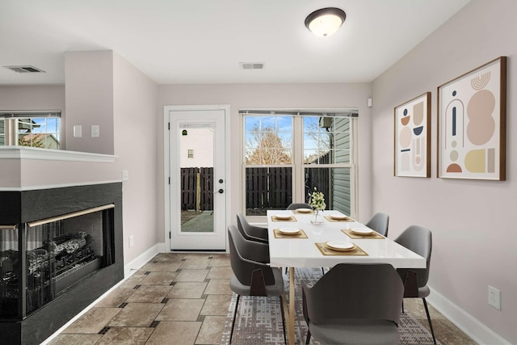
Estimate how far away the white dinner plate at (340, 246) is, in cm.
189.2
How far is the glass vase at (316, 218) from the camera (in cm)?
279.1
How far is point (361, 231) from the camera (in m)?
2.336
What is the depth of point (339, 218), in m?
3.072
